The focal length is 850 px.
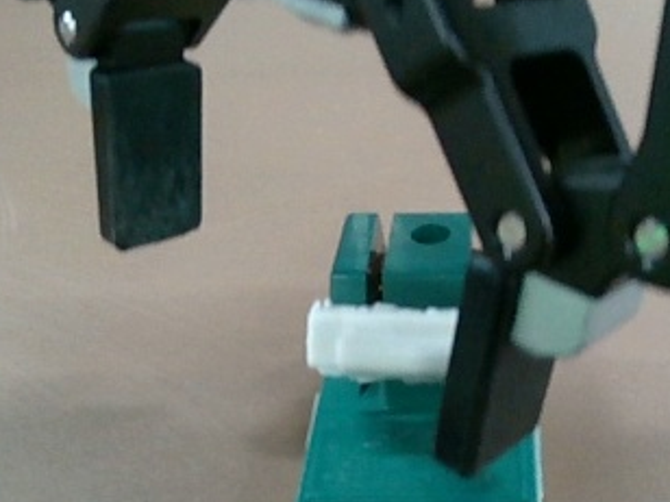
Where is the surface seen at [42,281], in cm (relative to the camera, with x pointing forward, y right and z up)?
(28.0, -9.1, -1.1)

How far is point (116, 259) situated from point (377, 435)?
15.3 cm

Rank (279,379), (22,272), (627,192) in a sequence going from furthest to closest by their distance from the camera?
(22,272), (279,379), (627,192)

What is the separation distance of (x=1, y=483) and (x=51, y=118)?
230 mm

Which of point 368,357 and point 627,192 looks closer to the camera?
point 627,192

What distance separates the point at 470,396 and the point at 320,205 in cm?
18.3

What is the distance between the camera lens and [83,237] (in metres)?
0.30

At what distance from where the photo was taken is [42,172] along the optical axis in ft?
1.15

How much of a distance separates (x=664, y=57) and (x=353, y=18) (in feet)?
0.16

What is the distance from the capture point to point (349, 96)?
1.298 ft

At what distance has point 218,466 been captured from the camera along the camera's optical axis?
0.20m

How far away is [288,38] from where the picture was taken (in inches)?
18.59

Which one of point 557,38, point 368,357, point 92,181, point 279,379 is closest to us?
point 557,38

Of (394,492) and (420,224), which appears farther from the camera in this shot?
(420,224)

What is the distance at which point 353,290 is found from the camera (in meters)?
0.18

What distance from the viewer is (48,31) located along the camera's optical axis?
0.51 meters

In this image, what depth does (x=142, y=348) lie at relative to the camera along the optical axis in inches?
9.57

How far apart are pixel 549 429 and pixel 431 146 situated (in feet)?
0.55

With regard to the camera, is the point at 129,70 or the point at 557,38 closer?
the point at 557,38

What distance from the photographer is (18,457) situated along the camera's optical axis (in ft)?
0.69

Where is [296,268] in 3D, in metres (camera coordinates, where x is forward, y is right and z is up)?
(0.273, -0.011, -0.006)

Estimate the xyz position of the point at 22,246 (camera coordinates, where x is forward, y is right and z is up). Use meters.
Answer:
(0.299, -0.103, 0.000)
